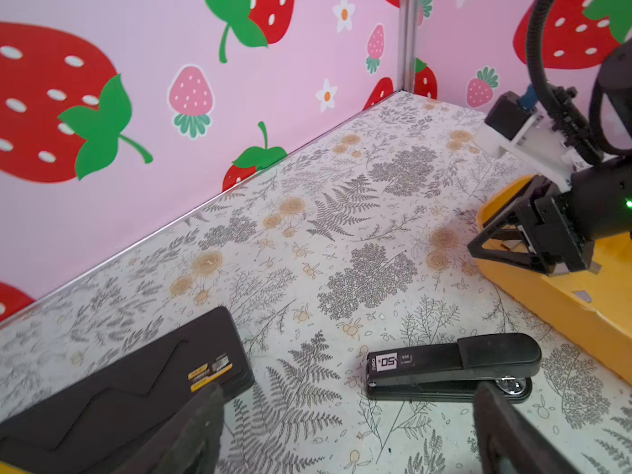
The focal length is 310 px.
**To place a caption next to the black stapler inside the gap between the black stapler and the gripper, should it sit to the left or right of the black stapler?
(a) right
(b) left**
(b) left

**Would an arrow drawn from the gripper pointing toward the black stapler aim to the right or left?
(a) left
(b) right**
(b) right

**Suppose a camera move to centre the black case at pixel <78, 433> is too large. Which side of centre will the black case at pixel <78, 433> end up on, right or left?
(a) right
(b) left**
(a) right

